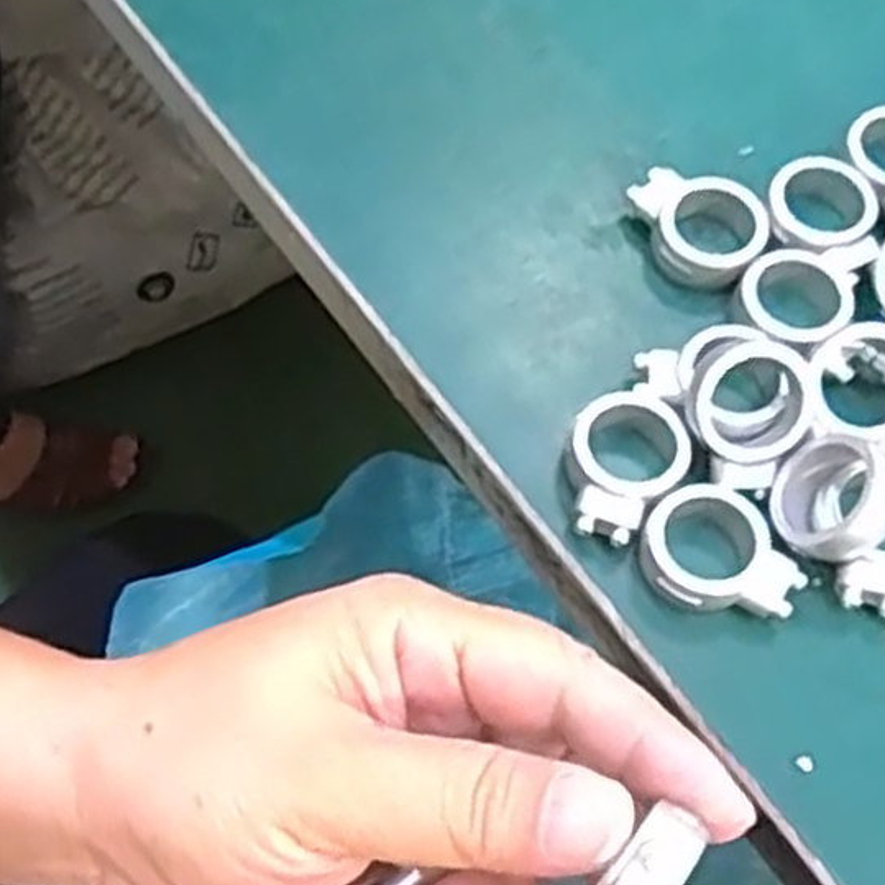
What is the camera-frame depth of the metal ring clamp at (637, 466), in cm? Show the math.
Edge pixels: (629, 388), (629, 544)
Real span across the view ≈ 3.4 cm
Apparent span = 544 - 388 = 156 px
Focal length ≈ 1150 px
Distance from the camera = focal length * real span / apparent span = 1150 * 3.4 / 156 = 25.1 cm
